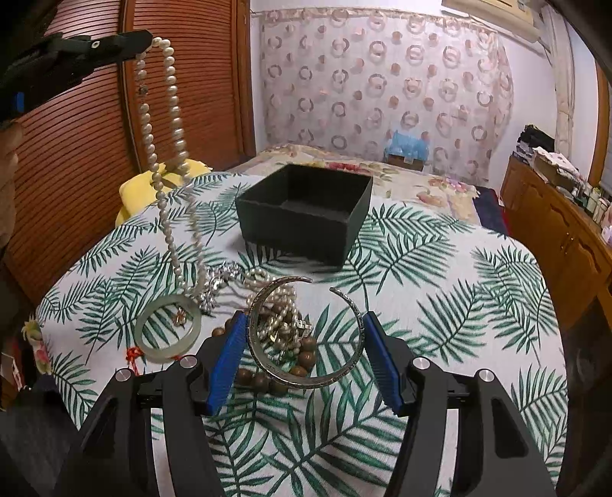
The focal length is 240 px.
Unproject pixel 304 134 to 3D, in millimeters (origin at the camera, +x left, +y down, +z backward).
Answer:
(7, -1179, -2034)

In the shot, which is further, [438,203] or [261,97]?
[261,97]

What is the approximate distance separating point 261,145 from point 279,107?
455mm

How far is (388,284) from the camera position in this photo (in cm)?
22.2

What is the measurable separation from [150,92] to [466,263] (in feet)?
3.696

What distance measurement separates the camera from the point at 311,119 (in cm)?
191.6

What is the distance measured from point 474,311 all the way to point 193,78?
4.229ft

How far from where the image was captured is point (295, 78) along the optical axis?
1.694 metres

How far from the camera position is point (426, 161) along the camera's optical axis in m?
1.728

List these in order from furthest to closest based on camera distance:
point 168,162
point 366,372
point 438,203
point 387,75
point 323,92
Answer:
point 323,92 → point 387,75 → point 438,203 → point 168,162 → point 366,372

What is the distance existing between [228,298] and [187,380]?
0.153 meters

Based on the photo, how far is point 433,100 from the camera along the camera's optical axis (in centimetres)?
141.1

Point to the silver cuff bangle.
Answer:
(311, 383)

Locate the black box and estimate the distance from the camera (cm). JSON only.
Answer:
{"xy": [306, 213], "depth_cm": 21.5}

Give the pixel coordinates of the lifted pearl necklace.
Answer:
(177, 133)

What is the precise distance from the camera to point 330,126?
1904 mm

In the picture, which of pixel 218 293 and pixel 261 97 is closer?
pixel 218 293

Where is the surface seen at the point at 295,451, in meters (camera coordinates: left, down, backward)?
(0.006, 0.124, -0.113)

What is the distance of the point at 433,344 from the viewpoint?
0.549 ft

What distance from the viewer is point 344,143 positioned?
196.0 centimetres
